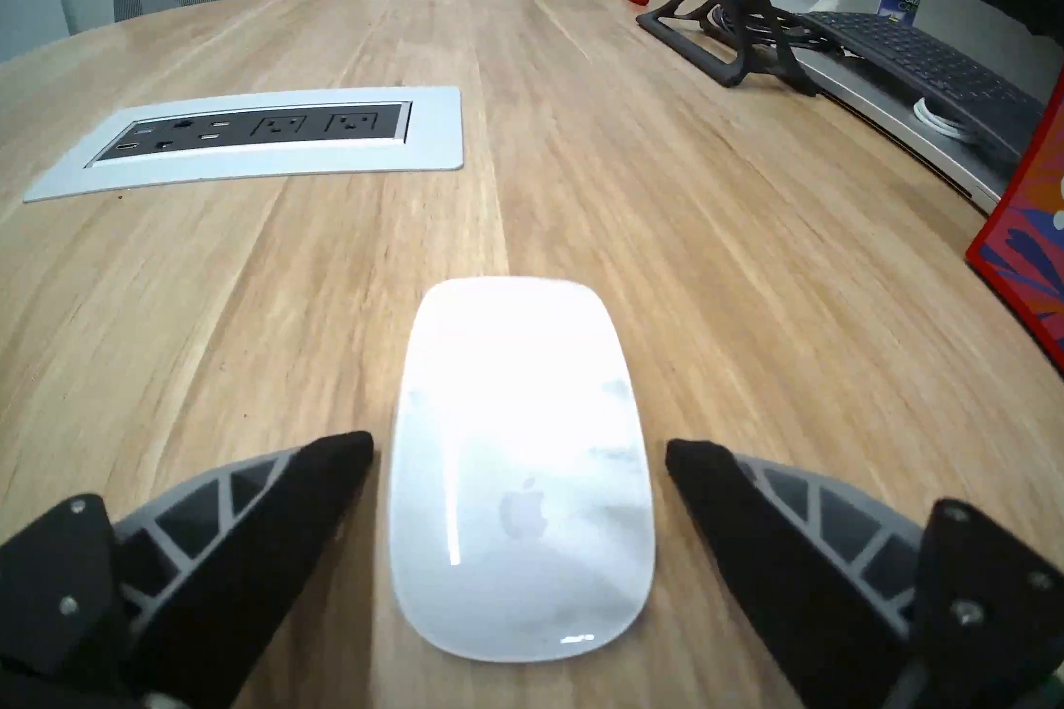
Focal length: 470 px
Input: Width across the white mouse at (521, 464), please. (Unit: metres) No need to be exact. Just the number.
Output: 0.06
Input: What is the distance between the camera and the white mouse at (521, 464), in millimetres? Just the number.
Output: 101
